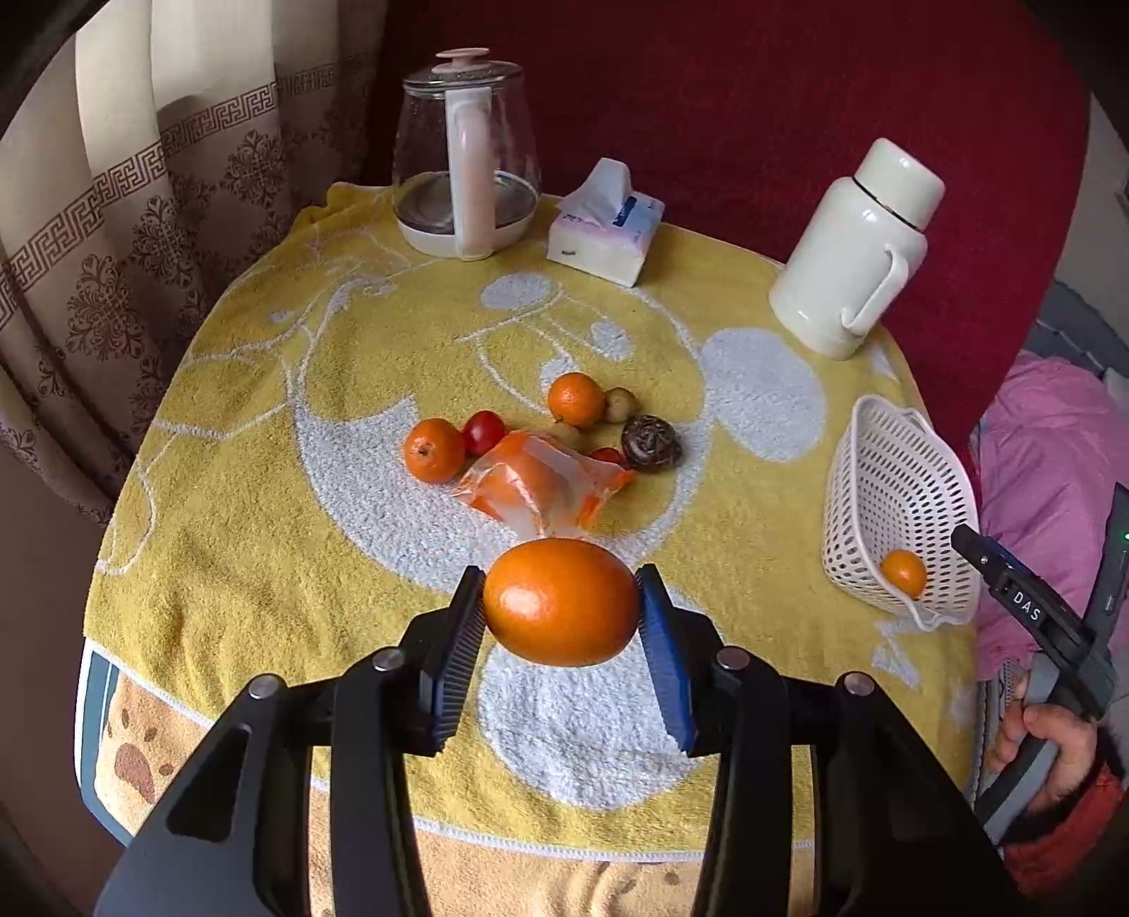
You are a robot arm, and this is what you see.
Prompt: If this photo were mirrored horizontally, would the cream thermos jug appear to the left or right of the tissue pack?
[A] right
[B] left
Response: B

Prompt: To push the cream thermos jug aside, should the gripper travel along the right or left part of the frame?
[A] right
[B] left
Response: A

